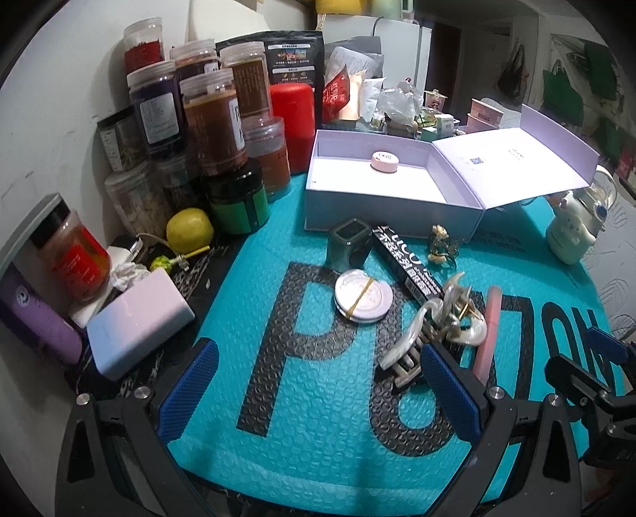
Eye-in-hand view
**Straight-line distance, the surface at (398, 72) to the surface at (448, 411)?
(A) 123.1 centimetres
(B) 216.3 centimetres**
(A)

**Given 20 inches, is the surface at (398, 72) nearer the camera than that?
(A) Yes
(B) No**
(B)

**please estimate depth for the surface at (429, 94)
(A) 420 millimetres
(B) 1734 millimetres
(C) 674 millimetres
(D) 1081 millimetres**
(C)

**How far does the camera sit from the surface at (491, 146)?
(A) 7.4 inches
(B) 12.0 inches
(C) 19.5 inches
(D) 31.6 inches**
(B)

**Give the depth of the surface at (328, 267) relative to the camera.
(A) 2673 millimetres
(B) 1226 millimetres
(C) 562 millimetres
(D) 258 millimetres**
(D)

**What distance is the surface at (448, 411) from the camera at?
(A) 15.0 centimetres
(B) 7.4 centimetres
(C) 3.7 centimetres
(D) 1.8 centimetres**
(B)

